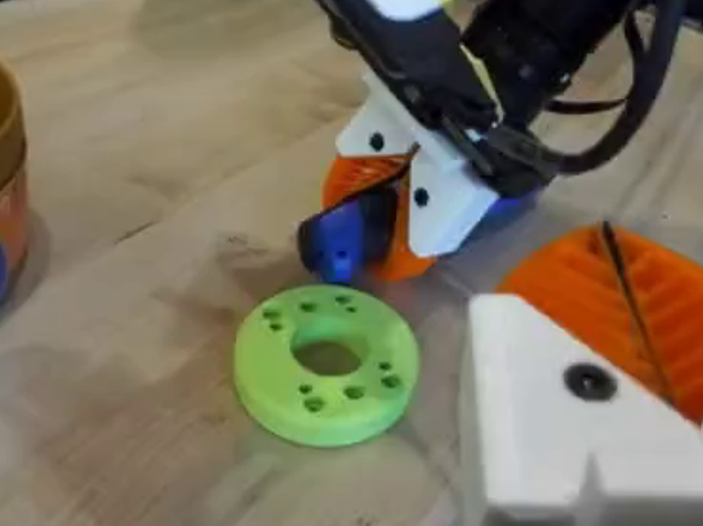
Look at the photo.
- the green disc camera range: 30.7 cm
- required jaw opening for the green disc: 8.5 cm
